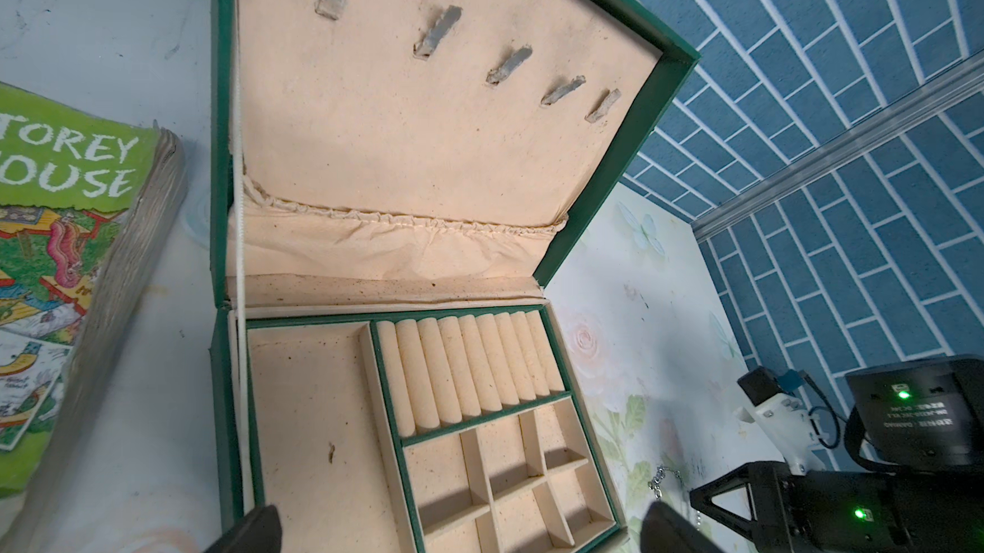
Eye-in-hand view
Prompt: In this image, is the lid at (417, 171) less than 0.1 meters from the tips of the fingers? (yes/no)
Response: no

